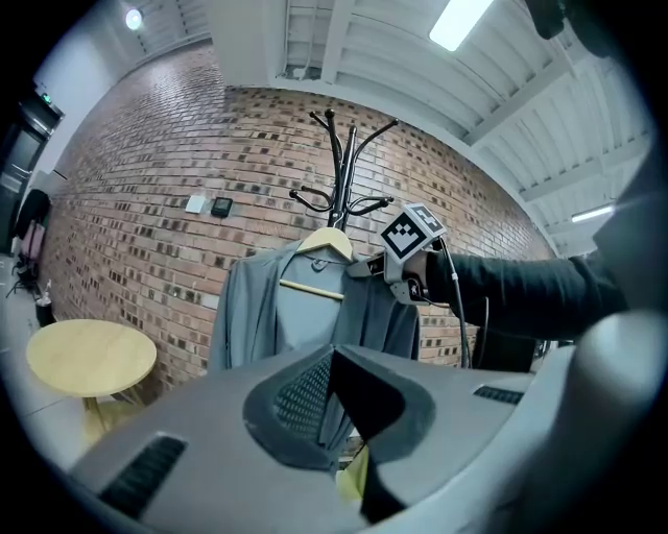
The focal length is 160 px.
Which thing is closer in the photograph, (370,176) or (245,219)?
(245,219)

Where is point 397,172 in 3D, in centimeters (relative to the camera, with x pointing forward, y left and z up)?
(95.2, -42.4, 63.0)

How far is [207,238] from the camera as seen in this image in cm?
64.5

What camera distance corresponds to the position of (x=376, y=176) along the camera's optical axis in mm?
900

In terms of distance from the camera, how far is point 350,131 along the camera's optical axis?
526 millimetres

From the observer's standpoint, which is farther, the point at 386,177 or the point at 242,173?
the point at 386,177

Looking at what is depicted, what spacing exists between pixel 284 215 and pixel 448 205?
117.6 cm

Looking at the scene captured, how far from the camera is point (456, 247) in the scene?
968mm

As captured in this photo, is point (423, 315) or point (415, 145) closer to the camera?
point (423, 315)

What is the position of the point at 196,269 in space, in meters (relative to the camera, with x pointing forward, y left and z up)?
(0.619, 0.670, -0.026)

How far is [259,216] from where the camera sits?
70.4cm

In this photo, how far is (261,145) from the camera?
2.545ft

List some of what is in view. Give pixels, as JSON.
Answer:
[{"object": "garment", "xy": [281, 312]}]

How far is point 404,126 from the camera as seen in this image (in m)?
1.100

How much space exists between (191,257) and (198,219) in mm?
200

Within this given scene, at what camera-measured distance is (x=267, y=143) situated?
0.785 metres

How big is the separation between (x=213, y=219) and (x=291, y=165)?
0.511 metres

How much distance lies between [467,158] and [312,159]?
179.0 cm
